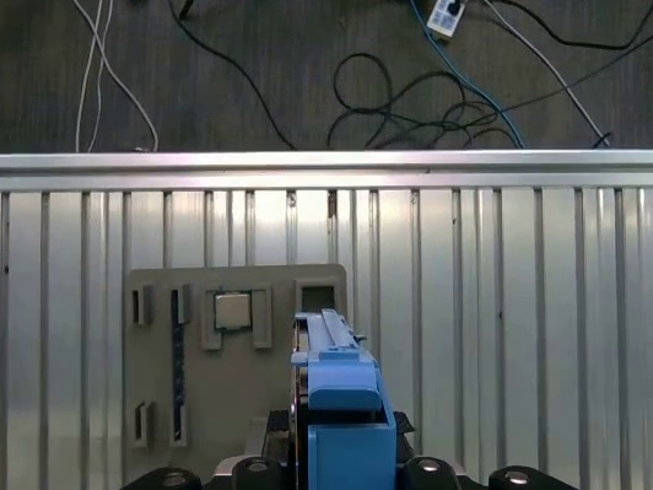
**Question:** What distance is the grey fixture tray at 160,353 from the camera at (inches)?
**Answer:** Approximately 17.8 in.

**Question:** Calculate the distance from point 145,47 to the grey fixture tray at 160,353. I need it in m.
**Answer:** Roughly 1.132 m in a straight line.

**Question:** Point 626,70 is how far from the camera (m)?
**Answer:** The camera is 1.386 m from point 626,70.

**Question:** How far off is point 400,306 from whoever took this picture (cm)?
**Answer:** It's 47.4 cm away.

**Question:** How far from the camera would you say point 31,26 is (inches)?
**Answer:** I'd say 51.4 in.

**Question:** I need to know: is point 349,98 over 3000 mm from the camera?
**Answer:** Nope.

